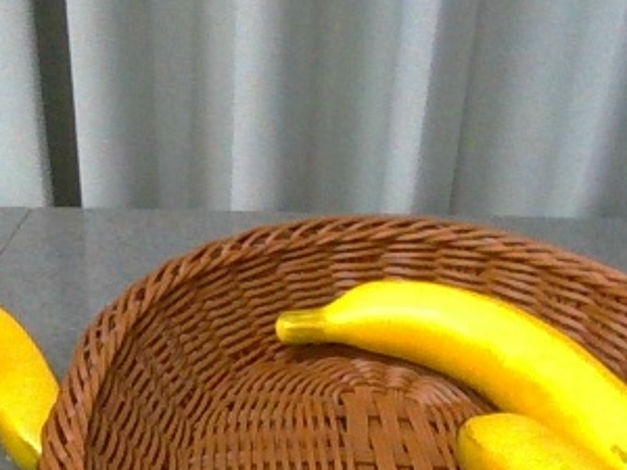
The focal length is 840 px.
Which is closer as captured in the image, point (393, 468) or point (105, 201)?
point (393, 468)

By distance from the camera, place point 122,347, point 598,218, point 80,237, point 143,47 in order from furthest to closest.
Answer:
point 598,218
point 143,47
point 80,237
point 122,347

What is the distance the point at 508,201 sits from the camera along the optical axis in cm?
67.6

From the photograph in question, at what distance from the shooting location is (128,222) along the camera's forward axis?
59.3 cm

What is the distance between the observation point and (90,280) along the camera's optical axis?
501 mm

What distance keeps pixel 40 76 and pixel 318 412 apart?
0.358 metres

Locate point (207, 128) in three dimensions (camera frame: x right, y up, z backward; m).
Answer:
(-0.081, 0.080, -0.637)

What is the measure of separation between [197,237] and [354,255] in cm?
18.7

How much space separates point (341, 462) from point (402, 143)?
34.6 cm

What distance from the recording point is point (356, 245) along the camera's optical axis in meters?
0.418

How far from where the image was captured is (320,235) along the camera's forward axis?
0.413 metres

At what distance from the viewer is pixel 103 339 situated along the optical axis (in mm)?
309

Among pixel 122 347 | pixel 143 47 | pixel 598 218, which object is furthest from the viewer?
pixel 598 218

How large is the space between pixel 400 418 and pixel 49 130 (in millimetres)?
370

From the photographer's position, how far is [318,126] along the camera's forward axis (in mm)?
649

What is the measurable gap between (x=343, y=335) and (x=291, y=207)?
274 mm

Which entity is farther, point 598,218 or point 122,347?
point 598,218

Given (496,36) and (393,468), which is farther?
(496,36)

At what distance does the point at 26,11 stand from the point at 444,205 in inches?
13.37

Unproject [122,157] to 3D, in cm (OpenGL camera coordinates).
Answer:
(-14.3, 5.8, -62.1)

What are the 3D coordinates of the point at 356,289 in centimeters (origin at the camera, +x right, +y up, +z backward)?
(1.9, -2.6, -40.4)

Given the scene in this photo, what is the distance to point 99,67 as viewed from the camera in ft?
1.923

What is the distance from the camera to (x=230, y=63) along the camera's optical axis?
0.608 m
